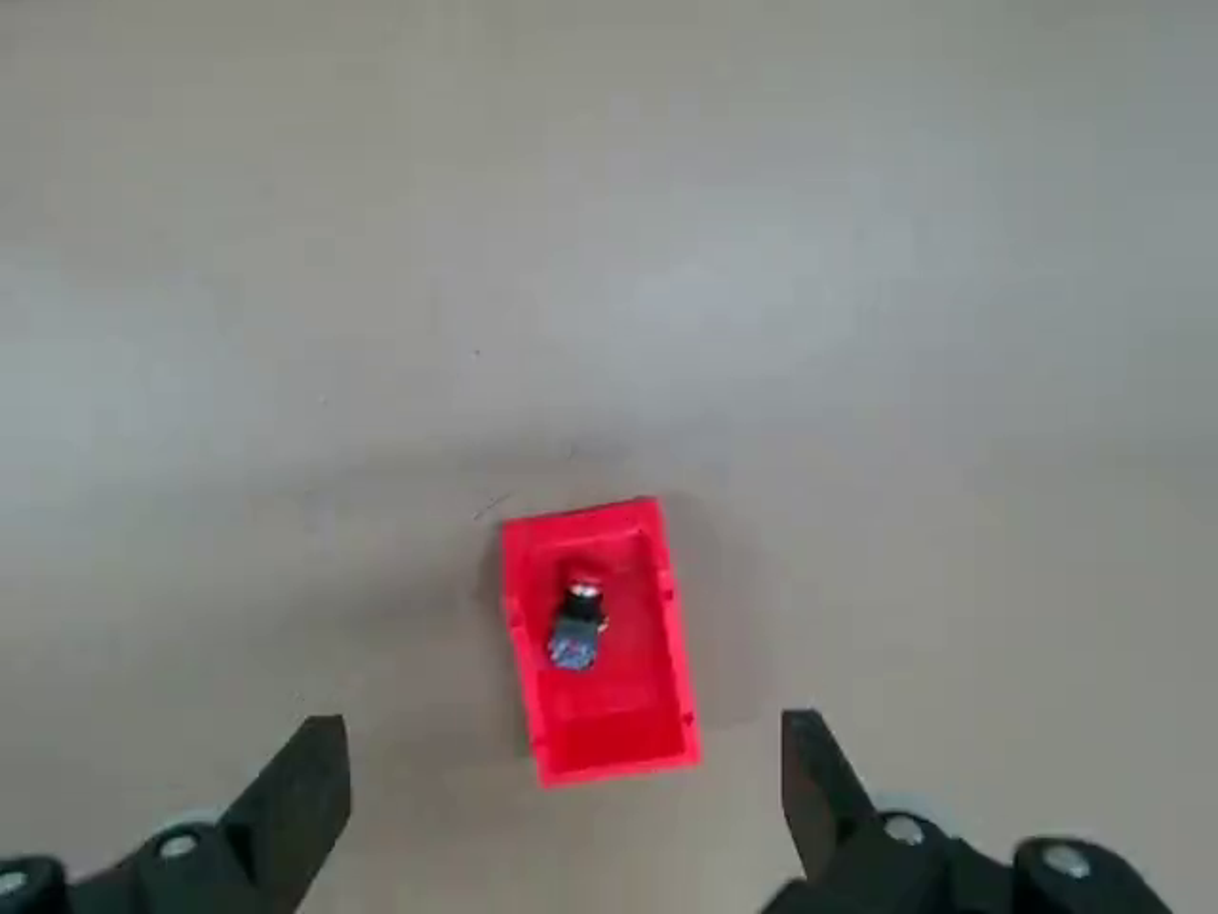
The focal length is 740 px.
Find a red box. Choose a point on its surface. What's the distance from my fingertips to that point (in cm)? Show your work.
Where the fingertips would meet: at (571, 718), depth ≈ 15.6 cm
Red box: at (636, 713), depth ≈ 56.2 cm
Forward = object depth - fingertip depth = 56.2 - 15.6 = 40.6 cm
Right of the fingertips ≈ 2.8 cm
Down from the fingertips ≈ 13.8 cm
Straight-line distance = √(forward² + right² + down²) = √(40.6² + 2.8² + 13.8²) = 43.0 cm
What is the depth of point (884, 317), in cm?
54.1
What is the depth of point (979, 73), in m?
0.518
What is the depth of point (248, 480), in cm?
55.3
